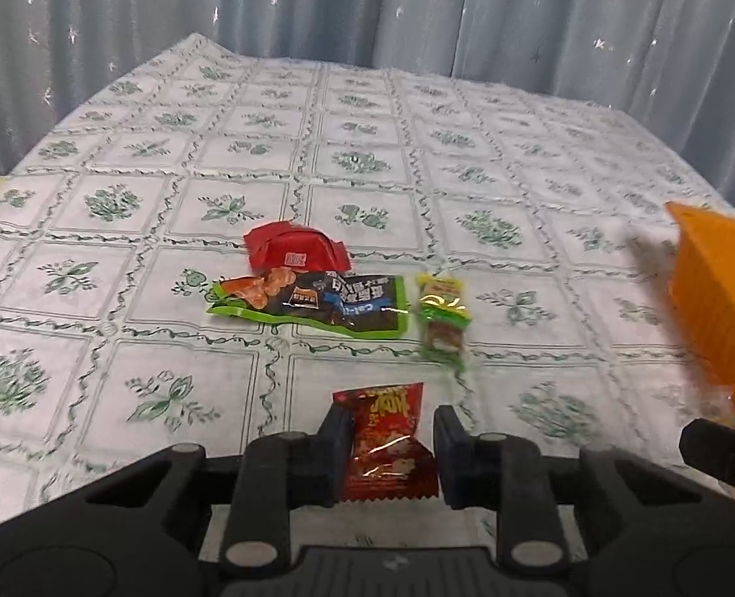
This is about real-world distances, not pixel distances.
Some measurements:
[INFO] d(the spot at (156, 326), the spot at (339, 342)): 10.5 centimeters
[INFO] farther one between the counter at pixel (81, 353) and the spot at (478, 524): The counter at pixel (81, 353)
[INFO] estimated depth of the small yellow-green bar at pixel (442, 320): 27.8 centimeters
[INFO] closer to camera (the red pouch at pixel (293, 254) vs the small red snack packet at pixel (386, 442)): The small red snack packet
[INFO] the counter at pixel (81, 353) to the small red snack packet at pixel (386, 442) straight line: 19.4 centimeters
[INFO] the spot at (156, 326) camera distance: 26.0 centimeters
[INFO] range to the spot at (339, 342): 26.9 centimeters
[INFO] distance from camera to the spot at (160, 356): 24.4 centimeters
